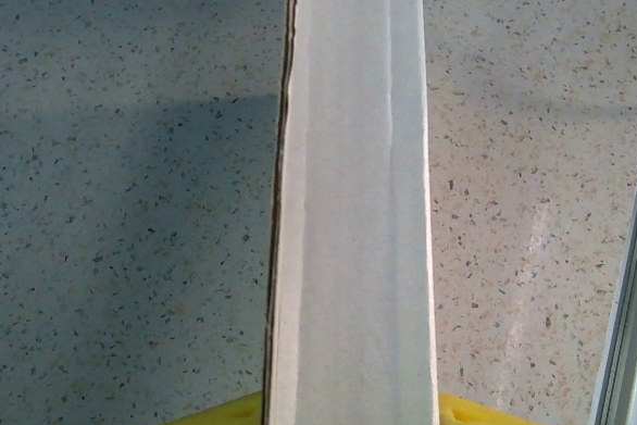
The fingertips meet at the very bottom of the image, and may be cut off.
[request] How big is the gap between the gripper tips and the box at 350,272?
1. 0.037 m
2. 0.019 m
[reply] 1
